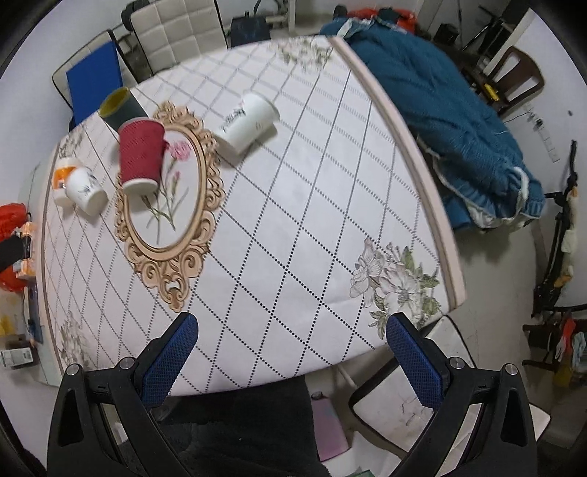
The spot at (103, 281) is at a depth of 302 mm.
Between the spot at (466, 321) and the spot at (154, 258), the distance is 1542 mm.
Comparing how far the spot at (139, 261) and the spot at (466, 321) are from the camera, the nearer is the spot at (139, 261).
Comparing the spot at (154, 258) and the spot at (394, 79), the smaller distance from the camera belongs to the spot at (154, 258).
